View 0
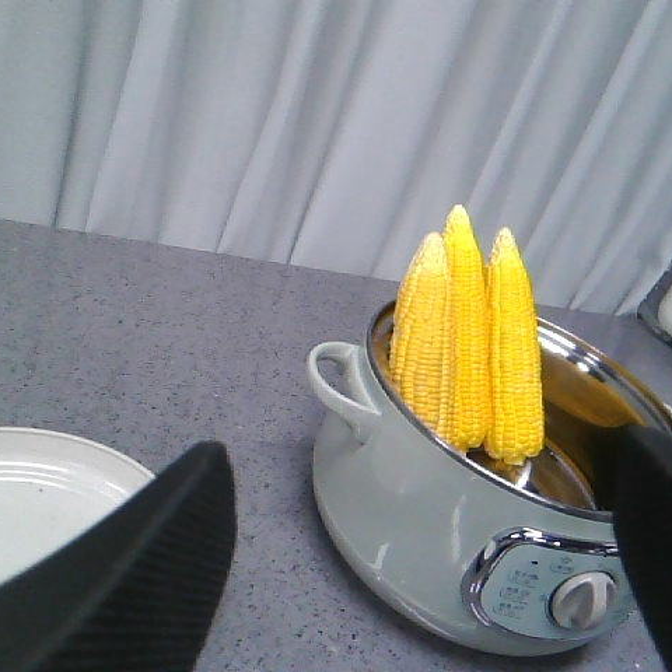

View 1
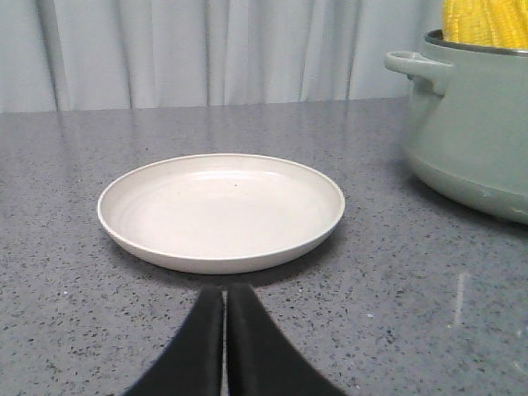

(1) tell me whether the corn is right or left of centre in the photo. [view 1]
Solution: right
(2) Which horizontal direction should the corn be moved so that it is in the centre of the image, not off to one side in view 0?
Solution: left
